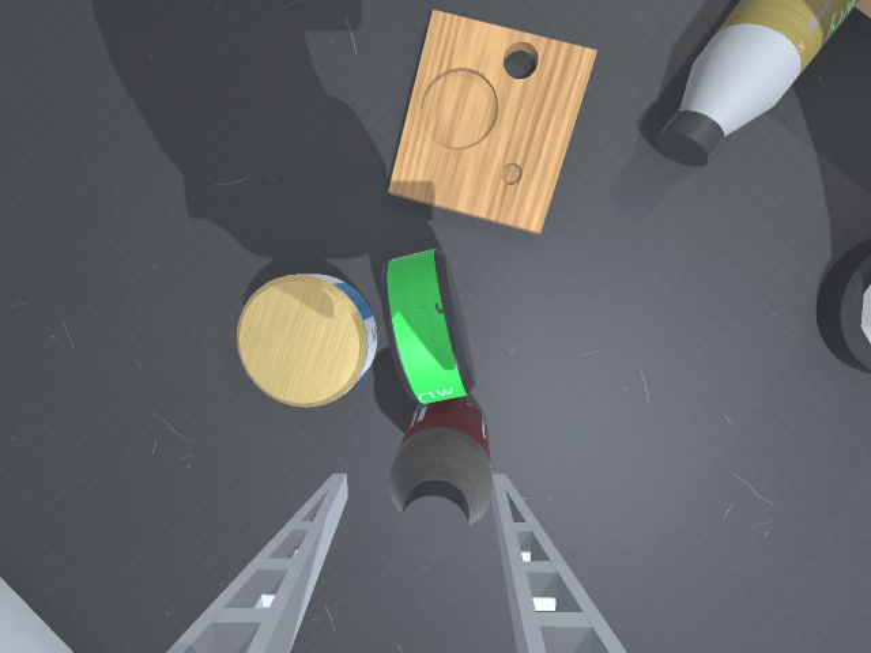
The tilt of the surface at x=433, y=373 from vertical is 64°.
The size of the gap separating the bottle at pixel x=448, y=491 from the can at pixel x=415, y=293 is 0.3 inches.
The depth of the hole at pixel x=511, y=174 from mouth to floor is 0.2 inches.
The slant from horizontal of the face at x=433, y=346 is 6°.
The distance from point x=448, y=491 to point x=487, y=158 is 7.6 inches.
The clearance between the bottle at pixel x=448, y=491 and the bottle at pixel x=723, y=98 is 7.6 inches.
